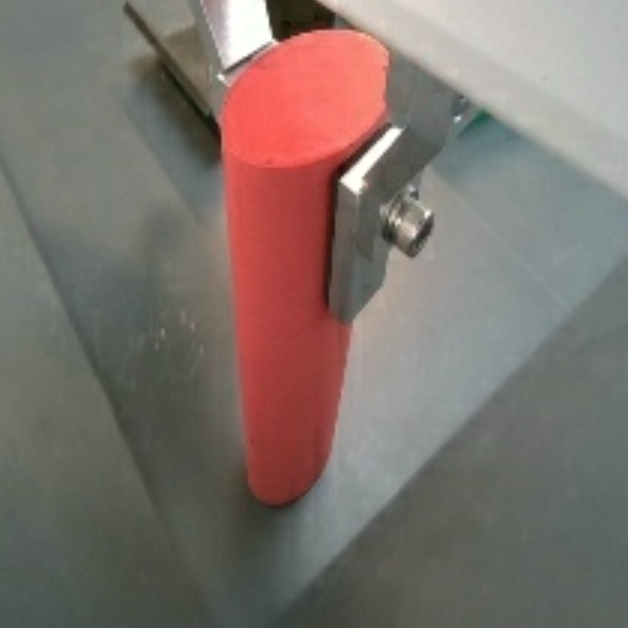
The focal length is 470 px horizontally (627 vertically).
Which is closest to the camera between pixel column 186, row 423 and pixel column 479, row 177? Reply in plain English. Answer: Pixel column 186, row 423, by the look of it.
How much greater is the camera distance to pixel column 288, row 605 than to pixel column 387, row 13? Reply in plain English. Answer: Roughly 12.0 cm.
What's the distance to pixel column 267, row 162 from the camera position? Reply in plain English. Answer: I'd say 10.9 cm.
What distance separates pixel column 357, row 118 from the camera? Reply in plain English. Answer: It's 11.6 cm away.
